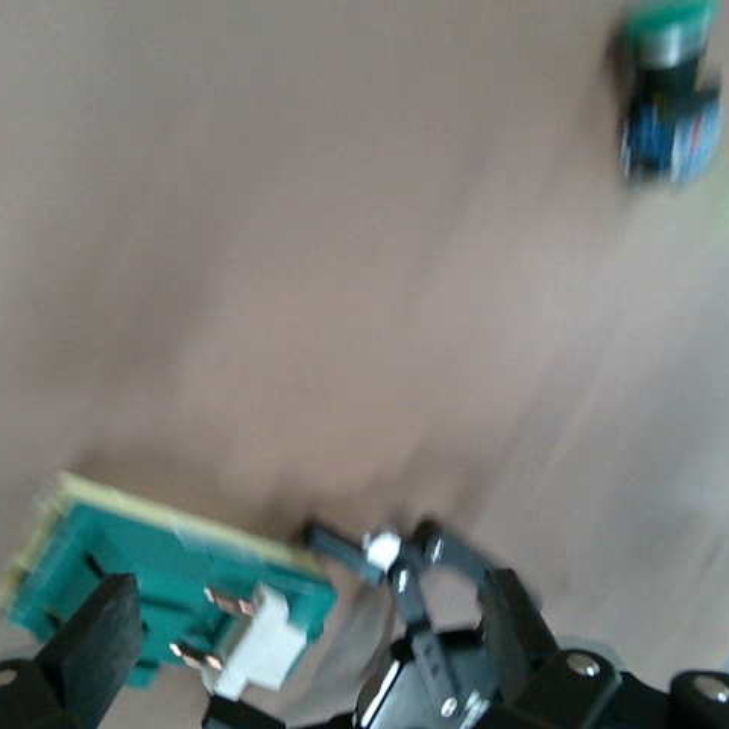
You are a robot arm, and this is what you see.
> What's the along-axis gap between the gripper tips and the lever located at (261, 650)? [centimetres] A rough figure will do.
approximately 5 centimetres
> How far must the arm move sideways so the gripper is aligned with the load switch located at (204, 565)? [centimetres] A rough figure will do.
left by 4 centimetres
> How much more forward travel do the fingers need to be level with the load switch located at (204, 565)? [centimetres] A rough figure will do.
approximately 4 centimetres
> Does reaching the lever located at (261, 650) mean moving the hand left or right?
left
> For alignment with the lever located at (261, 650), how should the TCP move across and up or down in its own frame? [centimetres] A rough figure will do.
left by 2 centimetres, down by 5 centimetres
